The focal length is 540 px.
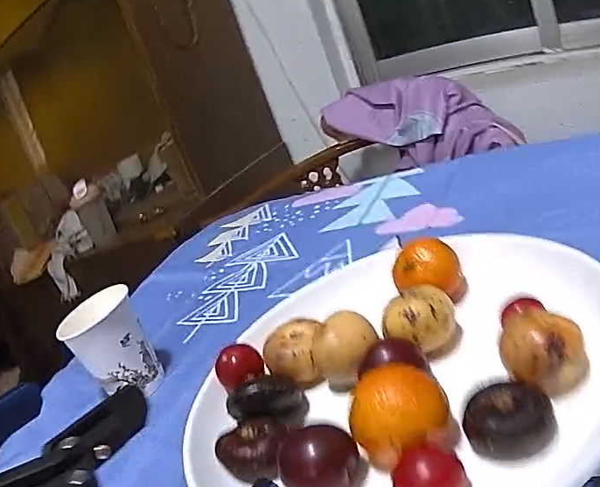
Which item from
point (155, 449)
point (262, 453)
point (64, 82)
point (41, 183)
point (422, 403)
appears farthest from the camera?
point (41, 183)

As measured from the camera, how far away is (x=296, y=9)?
1.445m

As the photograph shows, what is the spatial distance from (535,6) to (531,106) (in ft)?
0.935

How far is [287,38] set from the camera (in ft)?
4.907

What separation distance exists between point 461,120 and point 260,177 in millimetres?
627

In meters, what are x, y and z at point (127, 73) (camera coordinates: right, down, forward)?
(-0.585, -0.566, 1.658)

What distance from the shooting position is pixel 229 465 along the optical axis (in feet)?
0.882

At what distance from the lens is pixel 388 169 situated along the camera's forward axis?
4.915ft

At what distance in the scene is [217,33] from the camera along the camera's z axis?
1427 mm

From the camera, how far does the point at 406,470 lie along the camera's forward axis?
206 millimetres

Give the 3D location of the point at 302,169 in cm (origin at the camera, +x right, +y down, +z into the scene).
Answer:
(0.1, -17.6, 128.0)

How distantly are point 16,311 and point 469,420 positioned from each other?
1.854 m

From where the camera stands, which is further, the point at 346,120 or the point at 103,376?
the point at 346,120

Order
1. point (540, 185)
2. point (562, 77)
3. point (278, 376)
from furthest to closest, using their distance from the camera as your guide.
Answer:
point (562, 77)
point (540, 185)
point (278, 376)

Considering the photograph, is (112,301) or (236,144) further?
(236,144)

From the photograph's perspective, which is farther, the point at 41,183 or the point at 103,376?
the point at 41,183

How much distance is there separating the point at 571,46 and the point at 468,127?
521mm

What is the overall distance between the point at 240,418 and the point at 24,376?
172.3cm

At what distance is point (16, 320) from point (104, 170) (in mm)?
614

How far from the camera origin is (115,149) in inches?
72.19

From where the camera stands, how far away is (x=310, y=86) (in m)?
1.540

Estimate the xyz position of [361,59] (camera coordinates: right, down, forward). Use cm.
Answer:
(16.0, -55.9, 156.4)

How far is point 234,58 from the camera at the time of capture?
58.64 inches
